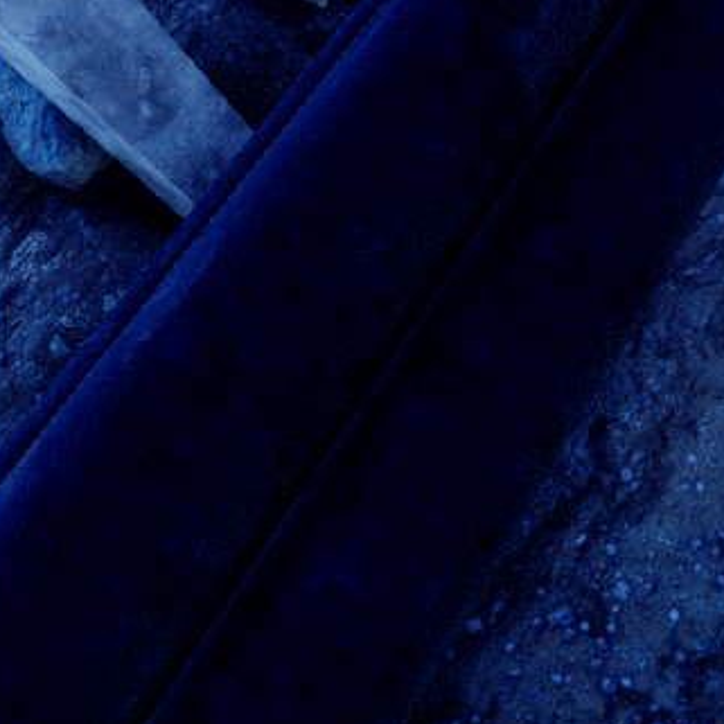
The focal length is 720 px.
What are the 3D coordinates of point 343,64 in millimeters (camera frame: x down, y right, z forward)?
(-922, -46, 2199)

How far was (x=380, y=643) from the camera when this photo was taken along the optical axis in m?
2.11

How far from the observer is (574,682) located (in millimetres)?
2694

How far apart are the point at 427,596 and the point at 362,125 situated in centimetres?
138

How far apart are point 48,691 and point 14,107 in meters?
4.58

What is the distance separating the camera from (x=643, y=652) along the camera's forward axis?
2628mm

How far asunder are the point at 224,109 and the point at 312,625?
3.34 metres

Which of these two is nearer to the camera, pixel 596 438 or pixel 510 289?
pixel 510 289

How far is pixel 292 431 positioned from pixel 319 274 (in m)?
0.43

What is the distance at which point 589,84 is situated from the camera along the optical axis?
2574mm

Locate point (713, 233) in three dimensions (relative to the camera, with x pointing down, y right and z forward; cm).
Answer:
(-66, 182, 350)

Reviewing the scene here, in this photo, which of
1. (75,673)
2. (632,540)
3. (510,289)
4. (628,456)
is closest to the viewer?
(75,673)

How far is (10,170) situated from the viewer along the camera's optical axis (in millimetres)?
5549

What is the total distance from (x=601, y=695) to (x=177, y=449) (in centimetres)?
183

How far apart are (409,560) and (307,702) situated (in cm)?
46

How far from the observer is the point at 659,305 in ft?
10.8

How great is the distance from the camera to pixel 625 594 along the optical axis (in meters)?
2.76

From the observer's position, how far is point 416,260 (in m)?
2.10

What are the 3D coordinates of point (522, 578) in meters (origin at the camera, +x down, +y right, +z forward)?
(0.90, 0.69, 3.03)

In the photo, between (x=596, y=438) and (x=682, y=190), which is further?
(x=596, y=438)

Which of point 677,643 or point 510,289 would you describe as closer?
point 510,289

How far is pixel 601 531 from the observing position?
2.97m

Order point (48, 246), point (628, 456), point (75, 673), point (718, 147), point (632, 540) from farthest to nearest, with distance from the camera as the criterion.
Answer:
point (48, 246) → point (628, 456) → point (632, 540) → point (718, 147) → point (75, 673)
